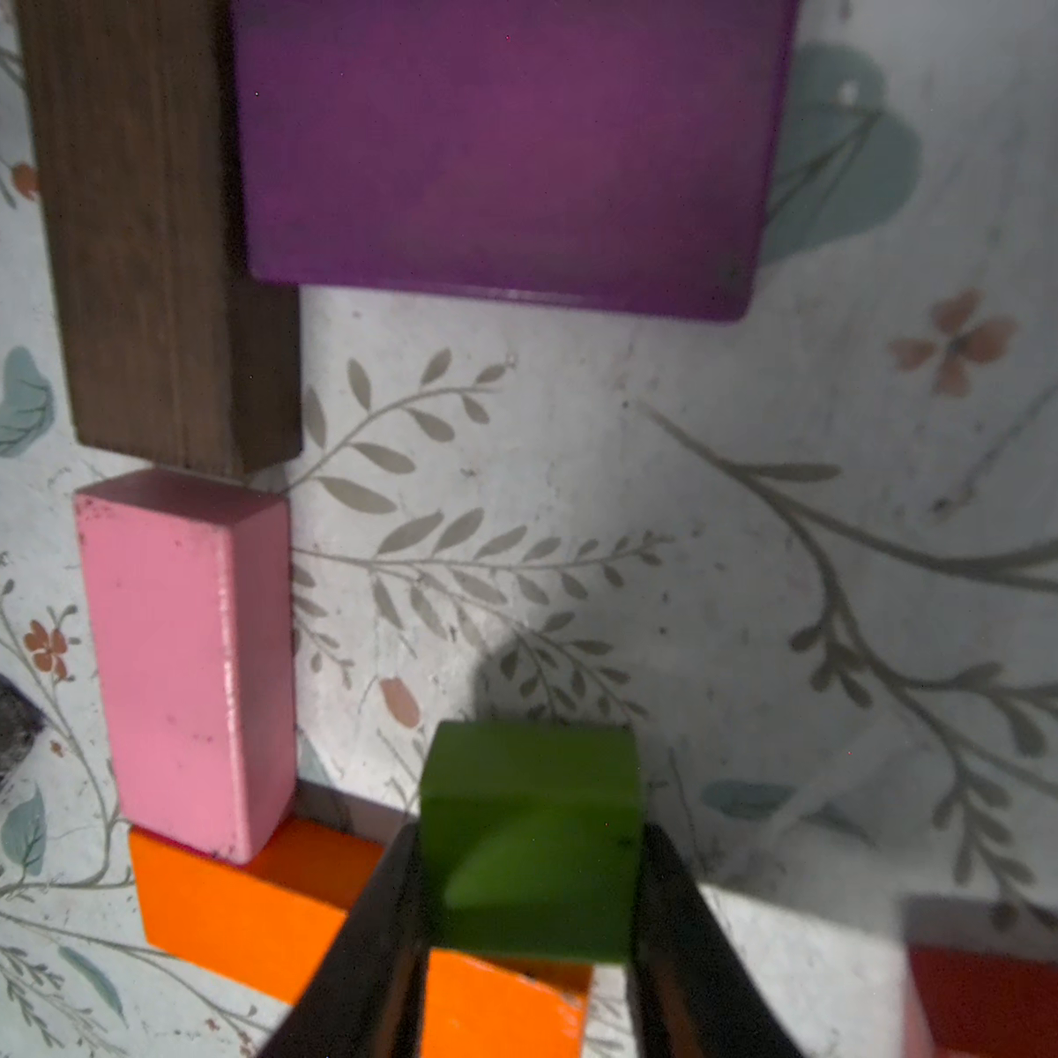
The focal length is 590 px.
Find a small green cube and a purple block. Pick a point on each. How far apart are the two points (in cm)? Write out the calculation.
Small green cube: pixel (531, 795), depth ≈ 7.8 cm
Purple block: pixel (489, 148), depth ≈ 6.1 cm
Offset in the image plane ≈ 7.0 cm
Depth offset = 7.8 − 6.1 = 1.7 cm
Straight-line distance = √(offset in the image plane² + depth offset²) = √(7.0² + 1.7²) = 7.2 cm
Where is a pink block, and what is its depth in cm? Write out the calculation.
Location: (184, 541)
Edge pixels: (99, 668), (291, 663)
Size in the image = √((291 − 99)² + (668 − 663)²) = 192 px
True size ≈ 3.1 cm
Distance from the camera = focal length × true size ÷ size in the image = 590 × 3.1 ÷ 192 = 9.5 cm
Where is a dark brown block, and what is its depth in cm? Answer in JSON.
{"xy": [178, 332], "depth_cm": 7.8}
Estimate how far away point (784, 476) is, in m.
0.076
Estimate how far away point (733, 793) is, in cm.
9.0
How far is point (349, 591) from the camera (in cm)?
10.0
